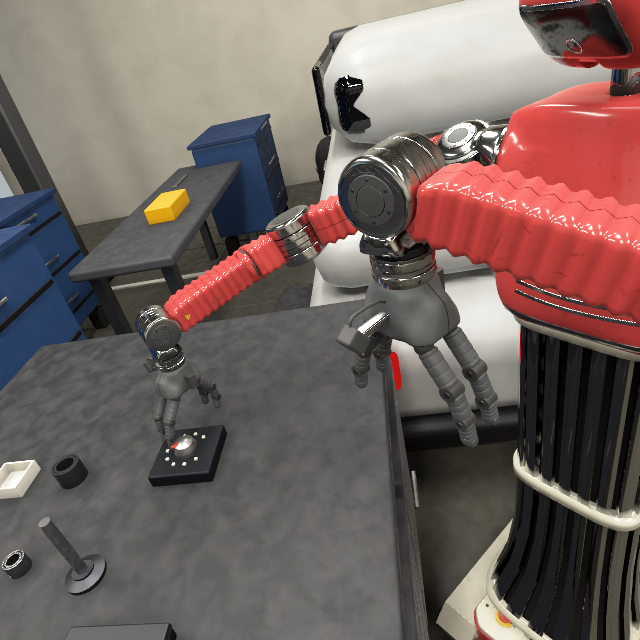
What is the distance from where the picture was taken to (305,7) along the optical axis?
4625 millimetres

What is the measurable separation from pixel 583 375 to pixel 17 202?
10.466 feet

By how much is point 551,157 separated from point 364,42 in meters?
1.79

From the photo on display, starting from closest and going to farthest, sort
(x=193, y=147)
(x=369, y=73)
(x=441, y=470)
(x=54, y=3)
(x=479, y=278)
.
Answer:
(x=479, y=278) → (x=441, y=470) → (x=369, y=73) → (x=193, y=147) → (x=54, y=3)

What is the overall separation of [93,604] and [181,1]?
5264 millimetres

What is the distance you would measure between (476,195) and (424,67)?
6.607 ft

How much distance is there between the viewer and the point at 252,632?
71.1 cm

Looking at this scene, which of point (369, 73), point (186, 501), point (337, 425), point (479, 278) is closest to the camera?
point (186, 501)

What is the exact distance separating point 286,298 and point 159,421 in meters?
1.29

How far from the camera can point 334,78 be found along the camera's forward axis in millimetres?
2195

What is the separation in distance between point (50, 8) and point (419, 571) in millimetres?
5784

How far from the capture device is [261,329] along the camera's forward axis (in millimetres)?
1409

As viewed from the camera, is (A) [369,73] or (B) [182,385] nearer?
(B) [182,385]

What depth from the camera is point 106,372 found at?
4.546 ft

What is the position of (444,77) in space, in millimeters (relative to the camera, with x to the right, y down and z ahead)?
(525, -1023, 2089)

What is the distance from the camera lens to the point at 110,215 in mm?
5878

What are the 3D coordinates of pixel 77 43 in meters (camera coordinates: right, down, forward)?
(-2.401, -2.738, 4.905)

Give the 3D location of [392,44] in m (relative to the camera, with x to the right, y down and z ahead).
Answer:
(0.310, -1.179, 2.121)

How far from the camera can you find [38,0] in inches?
186.05

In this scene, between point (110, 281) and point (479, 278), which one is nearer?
point (479, 278)

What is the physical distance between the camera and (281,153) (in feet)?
17.60

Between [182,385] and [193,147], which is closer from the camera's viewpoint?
[182,385]

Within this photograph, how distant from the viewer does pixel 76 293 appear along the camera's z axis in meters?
3.18
